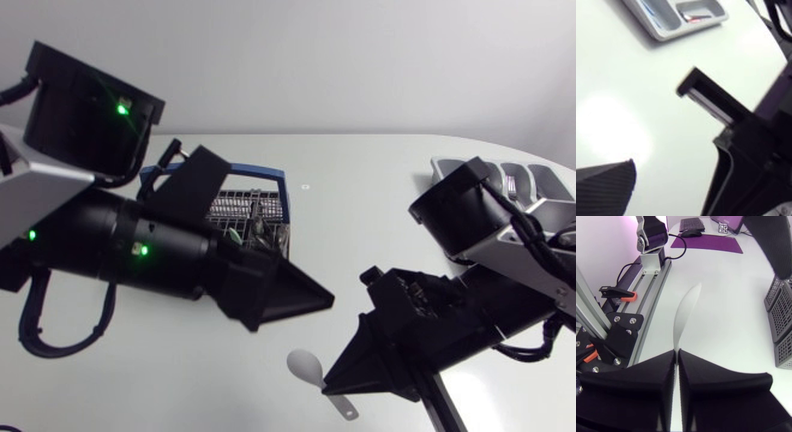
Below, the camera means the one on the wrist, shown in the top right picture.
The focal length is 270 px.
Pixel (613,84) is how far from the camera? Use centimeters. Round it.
approximately 40 centimeters

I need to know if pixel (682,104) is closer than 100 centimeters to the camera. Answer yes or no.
yes

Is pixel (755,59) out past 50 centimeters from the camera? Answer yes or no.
yes

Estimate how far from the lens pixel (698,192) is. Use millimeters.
approximately 387 millimeters

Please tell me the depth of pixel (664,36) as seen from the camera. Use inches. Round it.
approximately 19 inches

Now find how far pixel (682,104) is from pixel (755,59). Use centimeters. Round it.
approximately 33 centimeters

